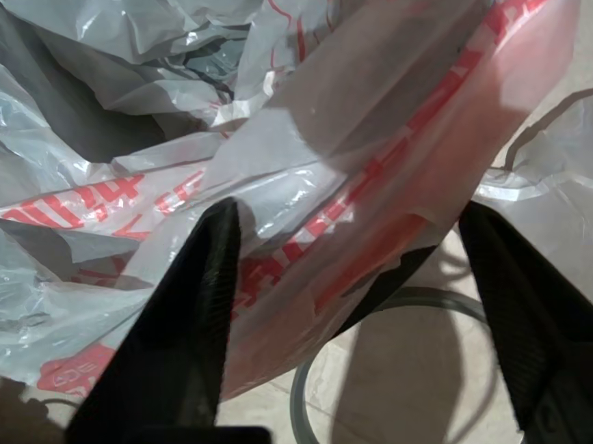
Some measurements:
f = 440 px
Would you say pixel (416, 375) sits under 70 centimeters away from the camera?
yes
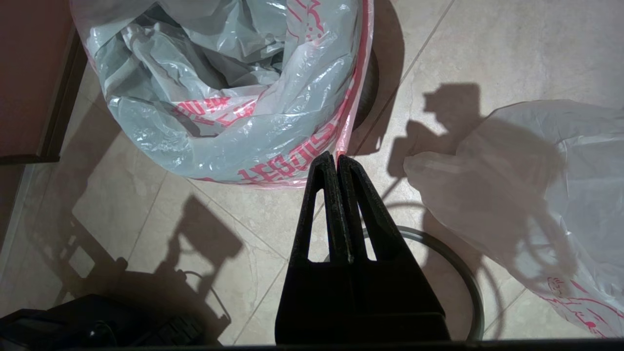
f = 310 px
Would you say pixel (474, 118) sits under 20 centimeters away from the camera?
no
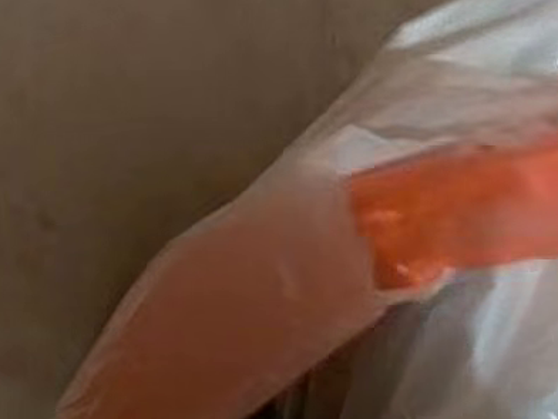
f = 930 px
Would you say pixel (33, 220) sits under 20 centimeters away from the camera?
no
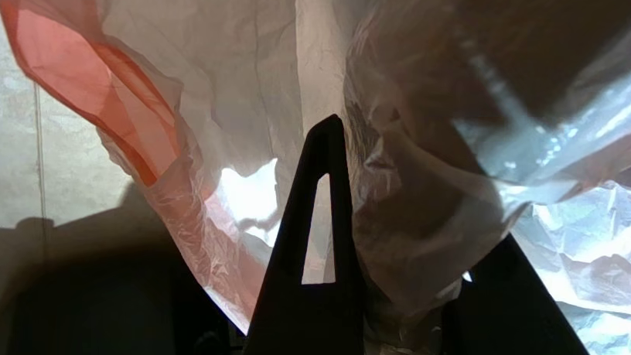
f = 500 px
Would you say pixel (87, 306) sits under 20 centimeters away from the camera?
no
